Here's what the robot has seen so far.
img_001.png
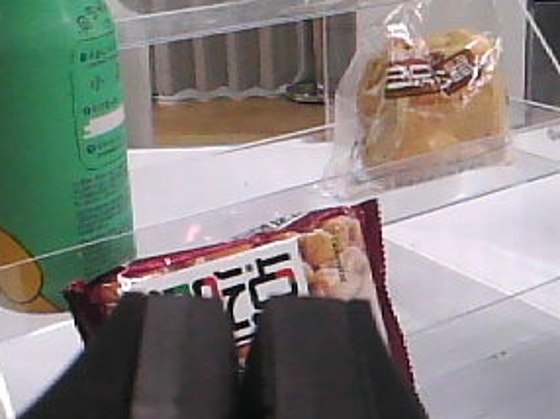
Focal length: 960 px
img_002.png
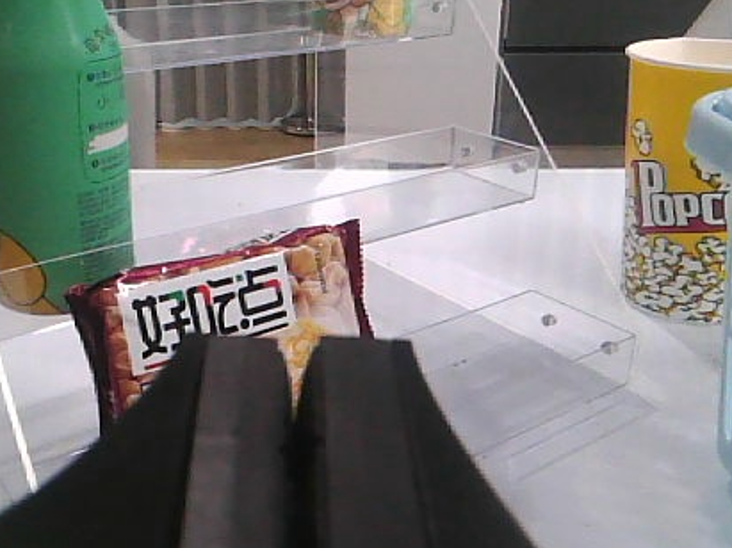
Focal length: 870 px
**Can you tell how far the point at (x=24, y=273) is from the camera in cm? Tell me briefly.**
I'd say 36.1 cm.

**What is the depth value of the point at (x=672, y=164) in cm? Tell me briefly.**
The camera is 57.5 cm from the point at (x=672, y=164).

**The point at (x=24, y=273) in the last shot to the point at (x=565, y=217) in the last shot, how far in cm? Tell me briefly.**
It comes to 55.5 cm.

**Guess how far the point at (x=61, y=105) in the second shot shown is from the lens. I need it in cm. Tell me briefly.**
About 34.2 cm.

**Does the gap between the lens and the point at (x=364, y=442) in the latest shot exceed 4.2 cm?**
Yes.

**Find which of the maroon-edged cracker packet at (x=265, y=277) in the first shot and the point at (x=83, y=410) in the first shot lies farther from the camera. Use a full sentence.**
The maroon-edged cracker packet at (x=265, y=277) in the first shot is the more distant one.

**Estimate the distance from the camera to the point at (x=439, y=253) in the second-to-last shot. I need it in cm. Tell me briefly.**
68.1 cm.

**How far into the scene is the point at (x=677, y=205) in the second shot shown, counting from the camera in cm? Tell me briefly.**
That's 58.3 cm.

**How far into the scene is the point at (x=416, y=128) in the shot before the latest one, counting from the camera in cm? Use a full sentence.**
The camera is 47.7 cm from the point at (x=416, y=128) in the shot before the latest one.

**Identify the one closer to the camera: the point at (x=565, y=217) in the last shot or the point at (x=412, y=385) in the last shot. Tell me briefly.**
The point at (x=412, y=385) in the last shot.

